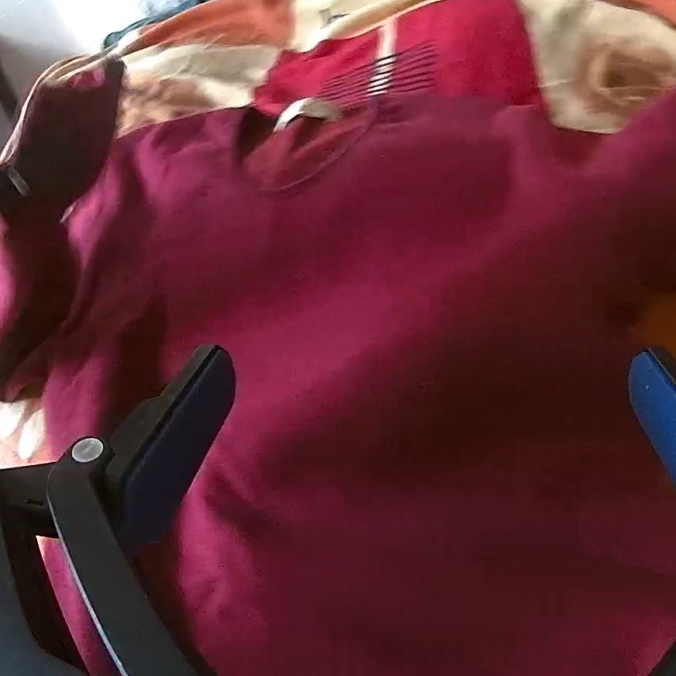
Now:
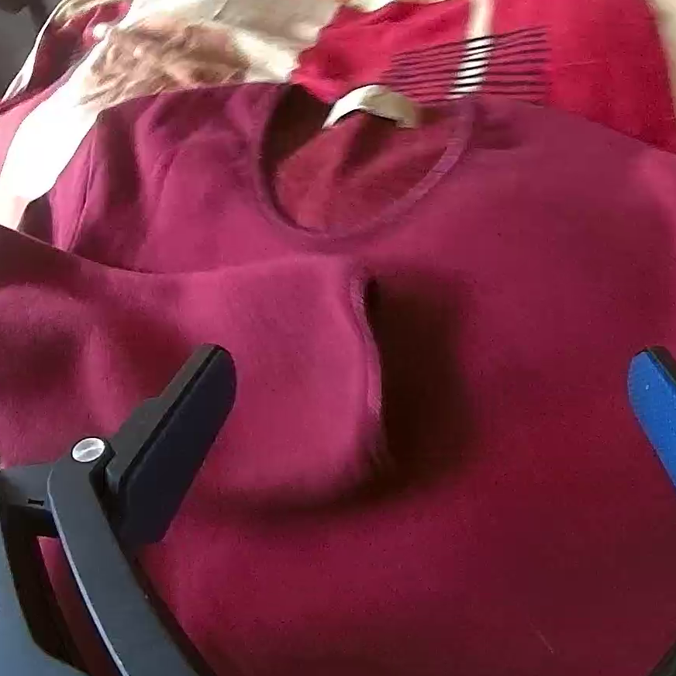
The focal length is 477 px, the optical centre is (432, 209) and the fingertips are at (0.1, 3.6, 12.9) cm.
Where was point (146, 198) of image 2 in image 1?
[154, 196]
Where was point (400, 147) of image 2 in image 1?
[327, 132]
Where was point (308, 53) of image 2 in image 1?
[260, 89]
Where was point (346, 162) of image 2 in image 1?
[291, 147]
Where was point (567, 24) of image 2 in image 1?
[452, 34]
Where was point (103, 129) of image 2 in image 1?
[116, 153]
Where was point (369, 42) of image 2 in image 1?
[305, 74]
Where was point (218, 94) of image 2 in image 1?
[196, 119]
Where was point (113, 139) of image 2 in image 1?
[124, 159]
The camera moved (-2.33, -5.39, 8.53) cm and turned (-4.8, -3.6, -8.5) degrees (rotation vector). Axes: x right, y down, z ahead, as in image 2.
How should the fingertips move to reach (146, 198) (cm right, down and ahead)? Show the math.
In image 1: (154, 196)
Lens distortion: too large to triangulate
Estimated depth ≈ 20.6 cm
Right of the camera ≈ -14.2 cm
Down from the camera ≈ -0.5 cm
From the fingertips = (right, down, depth) − fingertips = (-14.2, -0.5, 20.6) − (0.1, 3.6, 12.9) = (-14.3, -4.1, 7.7) cm
Would the fingertips close on that exact spot? no
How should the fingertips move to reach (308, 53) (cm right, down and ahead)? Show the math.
In image 1: (260, 89)
Lens distortion: too large to triangulate
Estimated depth ≈ 32.2 cm
Right of the camera ≈ -8.9 cm
Down from the camera ≈ -11.2 cm
From the fingertips = (right, down, depth) − fingertips = (-8.9, -11.2, 32.2) − (0.1, 3.6, 12.9) = (-9.0, -14.8, 19.3) cm
Would the fingertips close on that exact spot? no
